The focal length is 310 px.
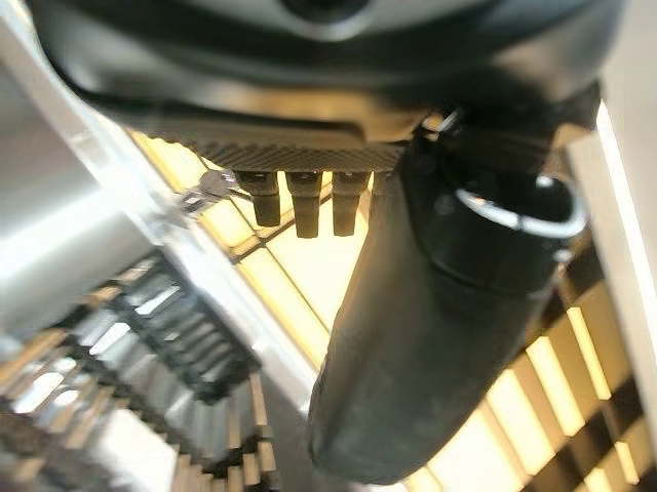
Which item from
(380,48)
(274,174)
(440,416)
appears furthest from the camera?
(274,174)

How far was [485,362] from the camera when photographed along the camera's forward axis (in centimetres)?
5.9

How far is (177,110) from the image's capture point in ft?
0.18

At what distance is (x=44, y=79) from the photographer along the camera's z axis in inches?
12.24

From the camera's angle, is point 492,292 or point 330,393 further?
point 330,393

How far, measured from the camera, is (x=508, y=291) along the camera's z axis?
51 mm

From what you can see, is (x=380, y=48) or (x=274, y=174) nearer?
(x=380, y=48)

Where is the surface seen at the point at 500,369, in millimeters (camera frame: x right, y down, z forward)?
(32, 22, 63)

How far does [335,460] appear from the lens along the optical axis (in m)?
0.09

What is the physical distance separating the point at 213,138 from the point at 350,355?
0.06 metres

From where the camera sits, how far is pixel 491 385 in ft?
0.21

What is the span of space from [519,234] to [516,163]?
0.051 ft

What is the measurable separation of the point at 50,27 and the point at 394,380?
0.08 metres

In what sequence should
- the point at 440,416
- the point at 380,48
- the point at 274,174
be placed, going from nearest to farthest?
1. the point at 380,48
2. the point at 440,416
3. the point at 274,174

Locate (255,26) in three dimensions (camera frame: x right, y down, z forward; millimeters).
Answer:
(-11, -31, 41)

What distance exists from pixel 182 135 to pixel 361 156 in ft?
0.12

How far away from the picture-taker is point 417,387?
6.3cm

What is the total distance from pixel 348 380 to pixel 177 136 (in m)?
0.06

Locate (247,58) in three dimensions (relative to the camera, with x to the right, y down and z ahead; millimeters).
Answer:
(-13, -28, 44)

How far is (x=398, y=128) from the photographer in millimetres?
58

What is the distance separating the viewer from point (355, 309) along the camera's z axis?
6.7 cm

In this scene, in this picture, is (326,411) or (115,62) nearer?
(115,62)

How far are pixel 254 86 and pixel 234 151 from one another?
0.075ft
